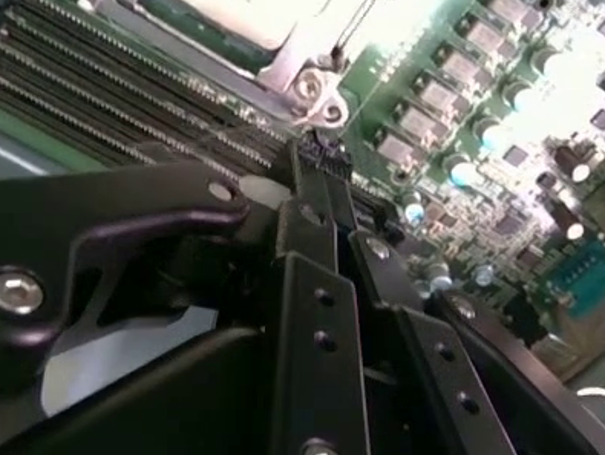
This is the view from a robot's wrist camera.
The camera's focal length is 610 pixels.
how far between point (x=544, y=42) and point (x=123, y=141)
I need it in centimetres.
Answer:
13.3
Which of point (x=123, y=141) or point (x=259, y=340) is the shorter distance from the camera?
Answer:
point (x=259, y=340)
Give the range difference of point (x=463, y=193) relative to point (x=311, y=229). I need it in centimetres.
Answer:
9.0
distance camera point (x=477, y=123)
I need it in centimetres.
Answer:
19.4
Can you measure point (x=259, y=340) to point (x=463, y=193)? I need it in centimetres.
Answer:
13.8
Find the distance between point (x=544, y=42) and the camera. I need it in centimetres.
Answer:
18.2
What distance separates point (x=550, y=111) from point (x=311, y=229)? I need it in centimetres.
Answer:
11.3
